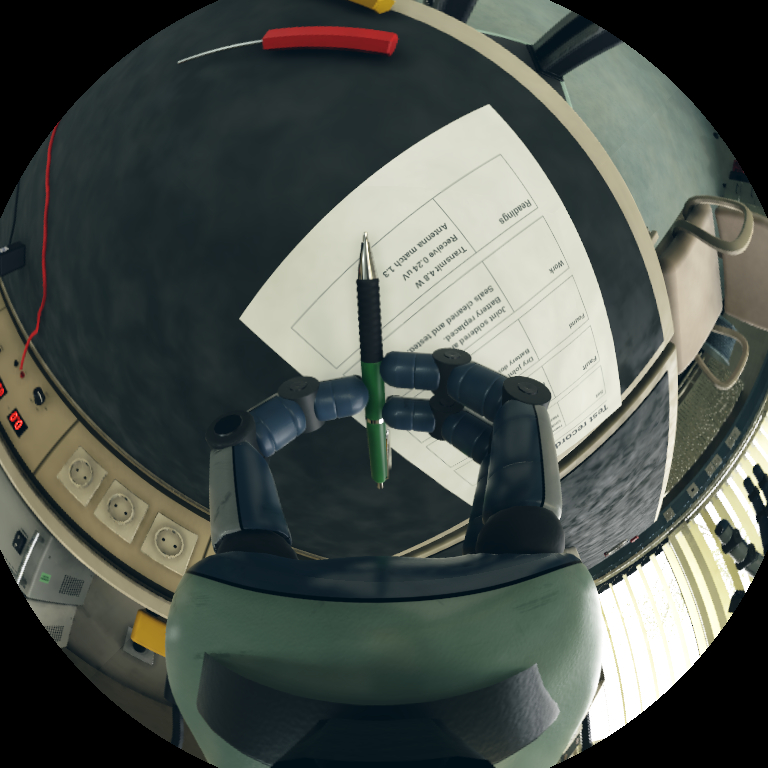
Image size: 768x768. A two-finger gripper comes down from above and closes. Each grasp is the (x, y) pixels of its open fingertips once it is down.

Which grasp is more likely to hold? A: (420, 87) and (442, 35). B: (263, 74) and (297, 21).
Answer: B

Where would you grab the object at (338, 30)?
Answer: [[317, 72], [337, 20]]

